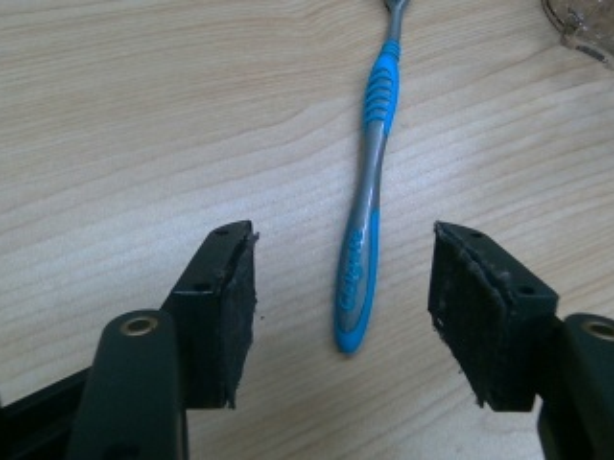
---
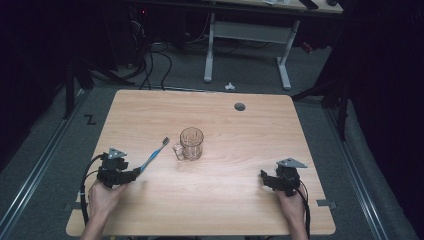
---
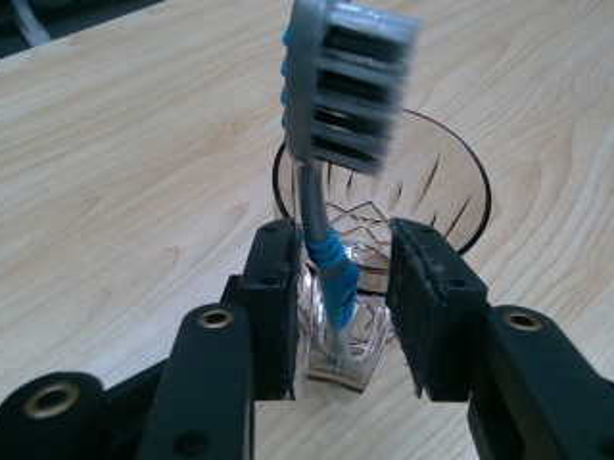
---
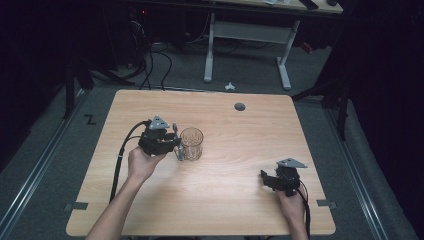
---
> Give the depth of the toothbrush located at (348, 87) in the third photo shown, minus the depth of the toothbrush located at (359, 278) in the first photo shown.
-6.9 cm
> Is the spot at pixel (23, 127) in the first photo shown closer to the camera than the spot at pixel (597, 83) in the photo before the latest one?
yes
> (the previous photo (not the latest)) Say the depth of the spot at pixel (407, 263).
9.1 cm
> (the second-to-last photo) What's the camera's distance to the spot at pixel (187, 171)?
27.4 cm
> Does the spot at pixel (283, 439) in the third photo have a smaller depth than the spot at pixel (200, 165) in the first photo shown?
no
